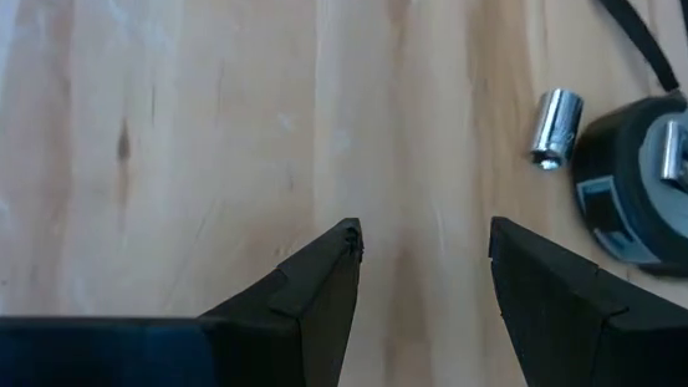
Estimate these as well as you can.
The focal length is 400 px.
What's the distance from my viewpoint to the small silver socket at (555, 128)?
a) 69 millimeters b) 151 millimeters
b) 151 millimeters
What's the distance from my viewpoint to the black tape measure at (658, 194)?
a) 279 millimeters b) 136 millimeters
b) 136 millimeters
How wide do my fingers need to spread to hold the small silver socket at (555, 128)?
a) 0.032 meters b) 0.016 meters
b) 0.016 meters
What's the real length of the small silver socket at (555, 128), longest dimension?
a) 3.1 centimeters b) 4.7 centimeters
a) 3.1 centimeters
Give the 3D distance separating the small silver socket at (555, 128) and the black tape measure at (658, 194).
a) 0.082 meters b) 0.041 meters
b) 0.041 meters
